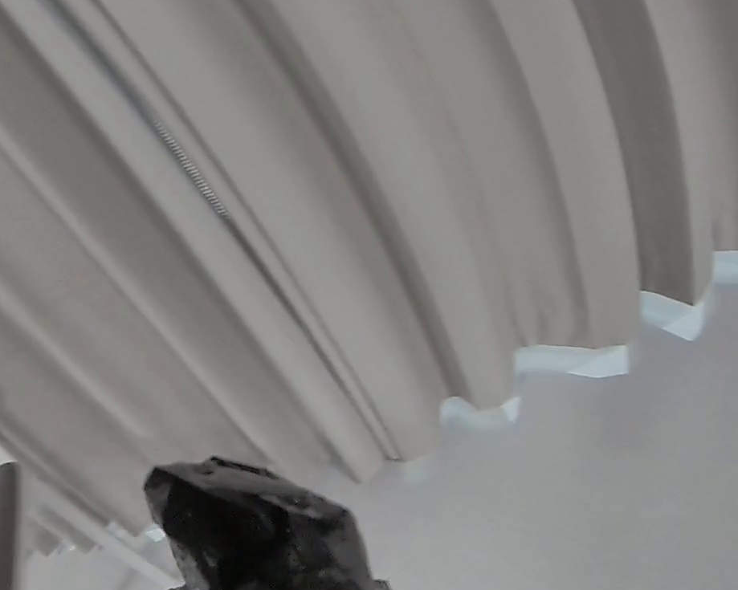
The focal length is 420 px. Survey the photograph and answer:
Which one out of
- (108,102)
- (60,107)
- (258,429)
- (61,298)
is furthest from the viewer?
(258,429)

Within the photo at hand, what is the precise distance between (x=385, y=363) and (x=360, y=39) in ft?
1.32

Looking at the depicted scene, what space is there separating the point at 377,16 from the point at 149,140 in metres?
0.29

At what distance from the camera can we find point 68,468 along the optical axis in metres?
0.62

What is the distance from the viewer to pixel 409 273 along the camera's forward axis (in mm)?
608

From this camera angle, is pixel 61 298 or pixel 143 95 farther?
pixel 61 298

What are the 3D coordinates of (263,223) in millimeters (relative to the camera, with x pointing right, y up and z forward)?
(-118, 85, 481)

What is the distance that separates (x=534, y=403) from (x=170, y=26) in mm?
742

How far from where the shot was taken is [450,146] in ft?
1.77

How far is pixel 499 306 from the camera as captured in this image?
2.197 feet

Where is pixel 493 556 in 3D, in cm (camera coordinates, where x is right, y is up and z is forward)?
(19.4, -34.2, 52.2)

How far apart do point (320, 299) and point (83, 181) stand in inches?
13.43

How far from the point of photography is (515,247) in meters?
0.66

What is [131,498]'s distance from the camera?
716 mm

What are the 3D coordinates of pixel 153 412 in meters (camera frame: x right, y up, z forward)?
(-0.357, -0.195, 0.619)

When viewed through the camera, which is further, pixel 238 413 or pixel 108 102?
pixel 238 413

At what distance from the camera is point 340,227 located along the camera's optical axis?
0.52 metres

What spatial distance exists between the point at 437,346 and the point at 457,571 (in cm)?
33.3

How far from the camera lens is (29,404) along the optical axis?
572 mm

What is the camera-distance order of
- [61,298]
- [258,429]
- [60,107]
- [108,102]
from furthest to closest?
[258,429], [61,298], [60,107], [108,102]

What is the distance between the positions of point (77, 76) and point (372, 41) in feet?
1.04

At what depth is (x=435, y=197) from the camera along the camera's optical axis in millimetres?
532

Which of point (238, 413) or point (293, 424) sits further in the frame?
point (293, 424)
